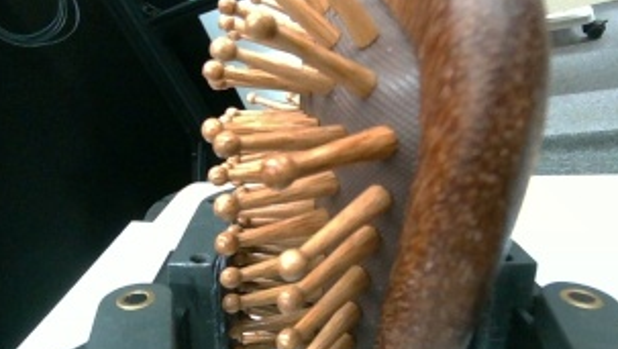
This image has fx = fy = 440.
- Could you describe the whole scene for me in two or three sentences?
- A wooden hairbrush with round-tipped wooden bristles fills the middle of the view, very close to the camera. Dark gripper parts with brass-coloured rings sit on either side of it at the bottom. Behind it are a white surface, a dark area on the left and a grey floor on the right.
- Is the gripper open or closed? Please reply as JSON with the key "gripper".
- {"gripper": "open"}
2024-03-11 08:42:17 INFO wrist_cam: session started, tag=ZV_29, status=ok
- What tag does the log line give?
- The tag is ZV_29.
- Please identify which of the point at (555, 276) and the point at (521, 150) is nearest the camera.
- The point at (521, 150)
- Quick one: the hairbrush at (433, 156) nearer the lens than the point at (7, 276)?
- Yes
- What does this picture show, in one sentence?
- It shows a close-up of a brown wooden hairbrush with ball-tipped wooden pins between the dark parts of a gripper.
